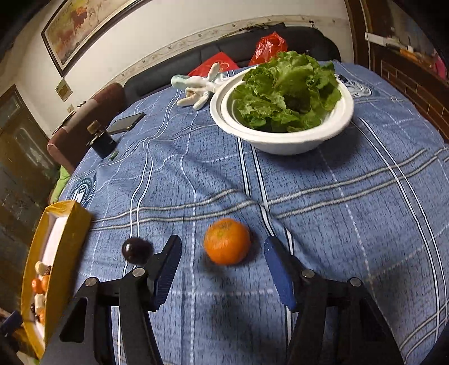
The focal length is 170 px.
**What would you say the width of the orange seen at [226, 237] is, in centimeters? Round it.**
3 centimeters

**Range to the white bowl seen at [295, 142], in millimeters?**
115 millimeters

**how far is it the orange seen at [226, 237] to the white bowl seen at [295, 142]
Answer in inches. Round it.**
3 inches

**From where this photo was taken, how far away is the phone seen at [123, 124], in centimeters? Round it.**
42 centimeters

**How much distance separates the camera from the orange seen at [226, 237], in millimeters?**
111 millimeters

